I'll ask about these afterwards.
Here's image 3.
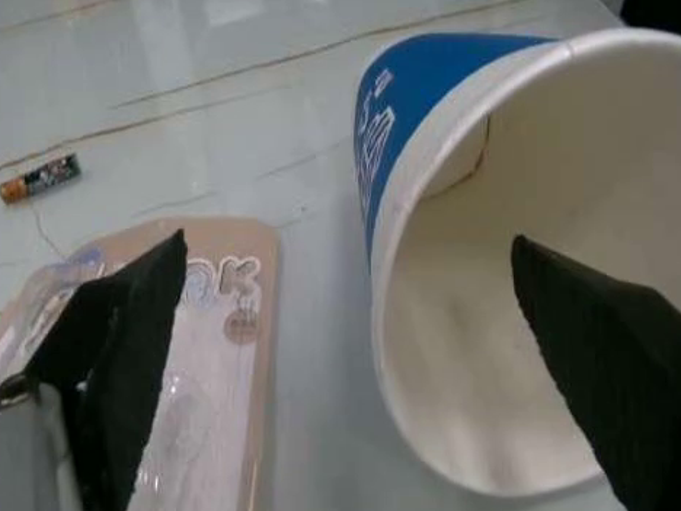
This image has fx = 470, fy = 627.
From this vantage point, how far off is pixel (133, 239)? 21.7 centimetres.
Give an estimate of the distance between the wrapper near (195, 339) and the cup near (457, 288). 10.1 centimetres.
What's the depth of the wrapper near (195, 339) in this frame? 17.8 centimetres.
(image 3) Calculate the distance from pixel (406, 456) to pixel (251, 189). 13.4 centimetres.
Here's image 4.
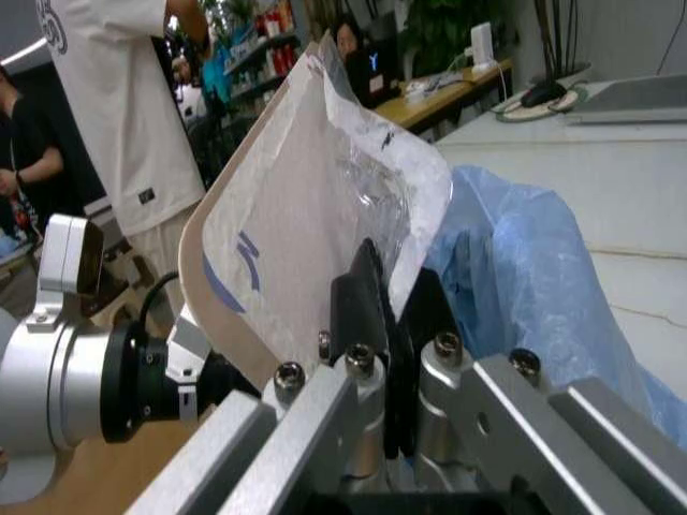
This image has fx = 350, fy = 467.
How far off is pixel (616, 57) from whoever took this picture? 220.3 centimetres.
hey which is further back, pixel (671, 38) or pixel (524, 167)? Pixel (671, 38).
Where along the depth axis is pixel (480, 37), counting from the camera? 173.3 centimetres.
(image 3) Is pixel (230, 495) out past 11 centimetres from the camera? Yep.
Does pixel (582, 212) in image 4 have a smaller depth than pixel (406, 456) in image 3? Nope.
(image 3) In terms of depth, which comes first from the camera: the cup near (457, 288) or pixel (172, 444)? Pixel (172, 444).
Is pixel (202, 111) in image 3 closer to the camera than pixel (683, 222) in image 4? Yep.
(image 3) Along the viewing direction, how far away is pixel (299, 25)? 36.8 centimetres.
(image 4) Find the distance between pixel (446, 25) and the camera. 257.5 centimetres.
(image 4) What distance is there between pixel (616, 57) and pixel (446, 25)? 110.1 centimetres.
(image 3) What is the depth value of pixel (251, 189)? 23.7 centimetres.
